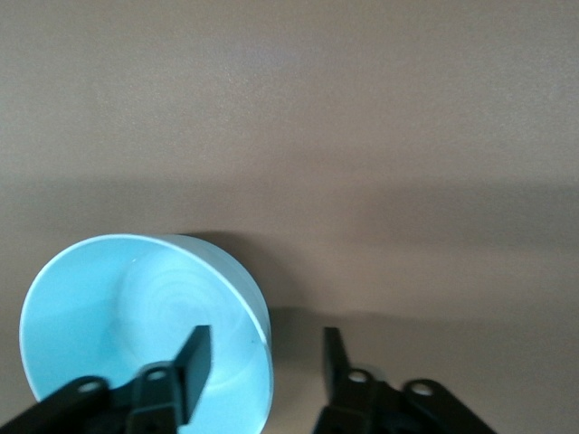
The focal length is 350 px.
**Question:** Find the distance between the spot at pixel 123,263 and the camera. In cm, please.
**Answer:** About 18.3 centimetres.

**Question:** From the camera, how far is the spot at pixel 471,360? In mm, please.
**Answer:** 174 millimetres, roughly.

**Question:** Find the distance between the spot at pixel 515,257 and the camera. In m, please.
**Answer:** About 0.161 metres.

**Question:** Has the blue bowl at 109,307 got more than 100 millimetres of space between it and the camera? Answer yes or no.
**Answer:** Yes.

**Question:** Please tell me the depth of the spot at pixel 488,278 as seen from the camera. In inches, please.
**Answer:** Somewhere near 6.5 inches.

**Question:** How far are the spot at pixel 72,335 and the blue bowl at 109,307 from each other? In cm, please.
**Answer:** Roughly 2.1 centimetres.

